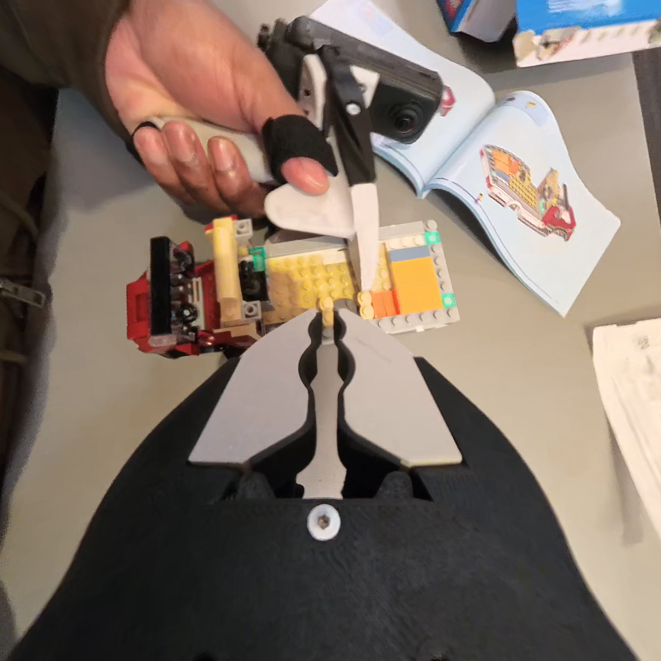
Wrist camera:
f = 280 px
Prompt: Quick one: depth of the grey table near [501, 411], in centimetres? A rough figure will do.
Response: I'd say 24cm.

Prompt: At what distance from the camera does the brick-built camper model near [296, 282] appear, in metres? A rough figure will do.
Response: I'd say 0.17m.

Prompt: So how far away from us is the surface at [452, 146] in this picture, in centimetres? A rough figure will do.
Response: 25cm, roughly.

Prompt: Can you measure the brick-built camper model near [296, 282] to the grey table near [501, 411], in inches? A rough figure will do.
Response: Just about 8in.

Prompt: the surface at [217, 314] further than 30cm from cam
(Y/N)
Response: N

